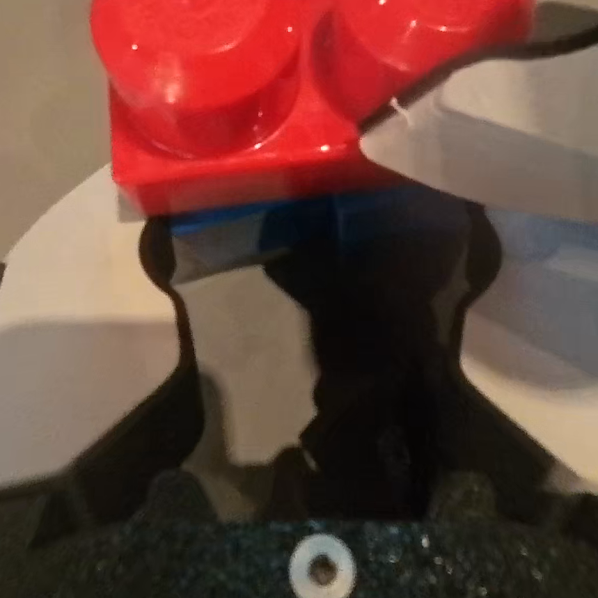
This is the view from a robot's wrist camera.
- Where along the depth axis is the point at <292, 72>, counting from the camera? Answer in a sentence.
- The range from the camera to the point at <292, 72> is 7.2 centimeters.
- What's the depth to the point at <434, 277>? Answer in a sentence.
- The distance from the camera to the point at <434, 277> is 14.4 centimeters.
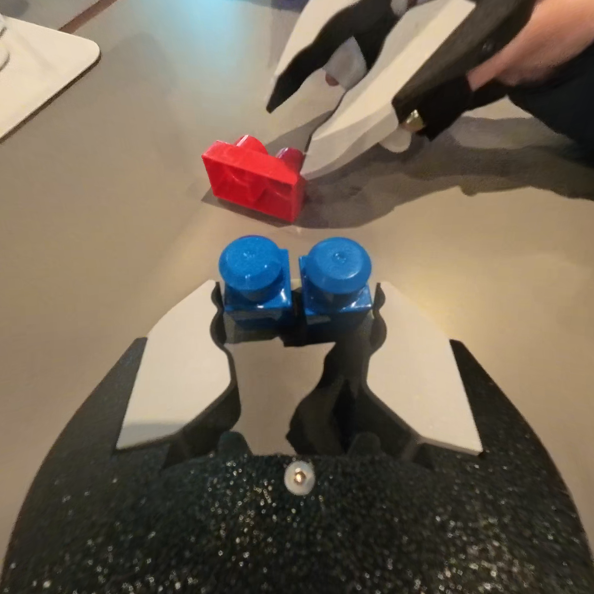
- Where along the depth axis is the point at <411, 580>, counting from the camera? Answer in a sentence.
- The range from the camera to the point at <411, 580> is 3.8 centimeters.
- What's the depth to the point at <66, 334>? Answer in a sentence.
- The distance from the camera to the point at <66, 334> is 15.6 centimeters.
